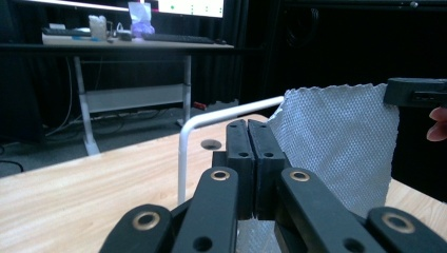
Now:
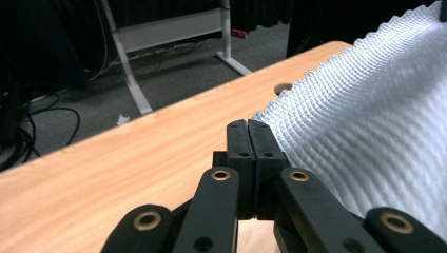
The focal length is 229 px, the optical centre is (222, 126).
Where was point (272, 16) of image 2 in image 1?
[229, 94]
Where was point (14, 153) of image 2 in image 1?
out of view
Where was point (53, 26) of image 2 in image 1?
[21, 83]
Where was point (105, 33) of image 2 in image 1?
[73, 94]
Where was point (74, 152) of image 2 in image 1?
[25, 177]
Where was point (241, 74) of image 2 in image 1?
hidden
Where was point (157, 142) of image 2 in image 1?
[100, 173]
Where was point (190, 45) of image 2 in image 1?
[153, 112]
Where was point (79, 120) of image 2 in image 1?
hidden
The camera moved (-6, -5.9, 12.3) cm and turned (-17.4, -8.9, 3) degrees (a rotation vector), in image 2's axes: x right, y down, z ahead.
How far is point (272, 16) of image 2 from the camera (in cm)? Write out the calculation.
Same point in image 1: (229, 94)
Lens distortion: small
With the camera's turn undone = (229, 94) rotated by (17.4, 8.9, -3) degrees = (264, 15)
Disparity in x = 264 - 272 = -8 px, too small to triangulate
Depth by eye ~ 234.9 cm
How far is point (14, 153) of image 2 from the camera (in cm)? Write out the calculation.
Same point in image 1: out of view, so can't triangulate
Depth by eye ~ 112.5 cm
